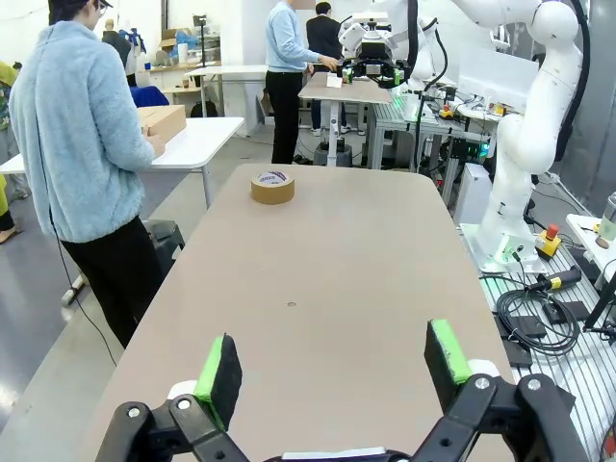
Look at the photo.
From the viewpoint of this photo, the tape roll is 83.1 cm away.
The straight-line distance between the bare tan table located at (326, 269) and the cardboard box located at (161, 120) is 97.1 cm.
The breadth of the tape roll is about 10.8 cm.
